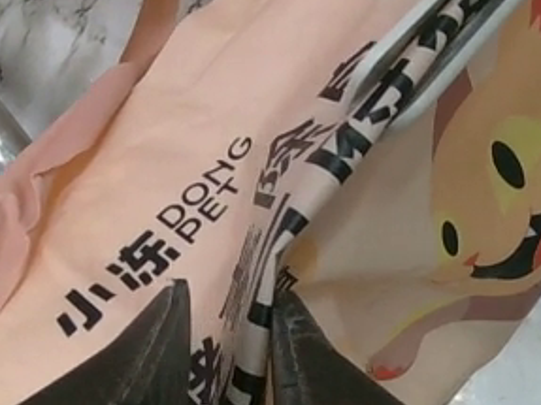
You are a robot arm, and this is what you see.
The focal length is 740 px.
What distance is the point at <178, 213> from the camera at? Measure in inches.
Approximately 6.9 in.

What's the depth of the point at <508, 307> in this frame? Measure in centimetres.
Around 20.2 cm.

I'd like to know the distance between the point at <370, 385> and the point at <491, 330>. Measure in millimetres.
About 125 mm apart.

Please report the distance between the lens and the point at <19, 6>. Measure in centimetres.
That's 29.6 cm.

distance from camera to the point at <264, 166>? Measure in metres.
0.168 m, roughly.

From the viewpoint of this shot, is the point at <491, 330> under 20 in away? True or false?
True.

